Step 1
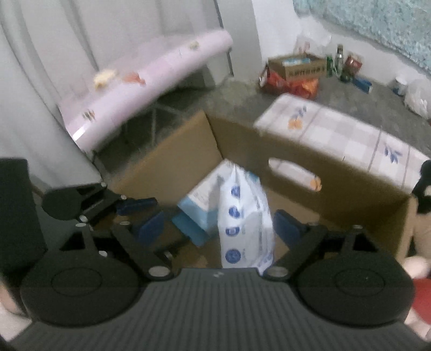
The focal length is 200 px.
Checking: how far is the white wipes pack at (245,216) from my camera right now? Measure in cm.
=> Approximately 22.2 centimeters.
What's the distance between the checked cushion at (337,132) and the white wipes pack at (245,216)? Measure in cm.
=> Approximately 26.9 centimeters.
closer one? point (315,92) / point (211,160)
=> Point (211,160).
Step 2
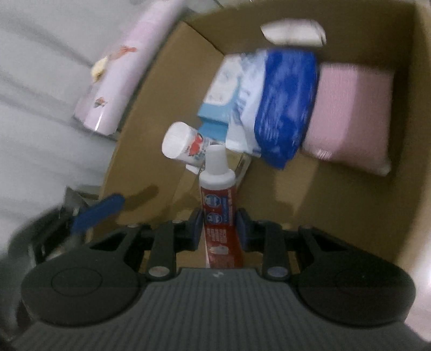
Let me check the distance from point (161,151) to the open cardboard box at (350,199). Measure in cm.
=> Approximately 24.1 centimeters.
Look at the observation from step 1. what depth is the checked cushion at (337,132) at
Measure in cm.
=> Approximately 34.1 centimeters.
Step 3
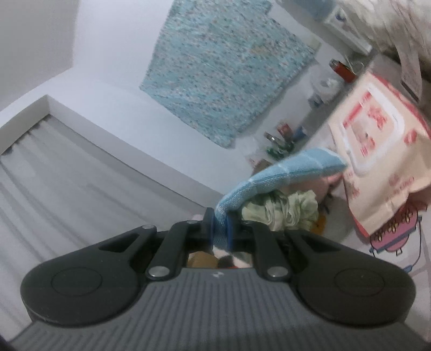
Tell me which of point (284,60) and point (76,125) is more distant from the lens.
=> Point (76,125).
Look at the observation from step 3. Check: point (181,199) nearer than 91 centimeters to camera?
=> No.
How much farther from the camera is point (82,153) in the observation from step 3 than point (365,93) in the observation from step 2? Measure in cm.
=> 171.7 centimeters.
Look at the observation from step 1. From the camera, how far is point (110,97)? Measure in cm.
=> Approximately 60.3 centimeters.
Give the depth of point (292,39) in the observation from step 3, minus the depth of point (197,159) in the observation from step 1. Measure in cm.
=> 89.3 centimeters.
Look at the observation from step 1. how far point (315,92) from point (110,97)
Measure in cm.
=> Approximately 122.7 centimeters.
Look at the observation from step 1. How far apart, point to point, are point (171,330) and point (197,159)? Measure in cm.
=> Approximately 29.3 centimeters.
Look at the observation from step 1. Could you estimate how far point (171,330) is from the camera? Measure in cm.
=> Approximately 3.4 centimeters.
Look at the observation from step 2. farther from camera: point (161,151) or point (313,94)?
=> Point (161,151).
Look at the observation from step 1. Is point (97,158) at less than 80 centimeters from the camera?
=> No.
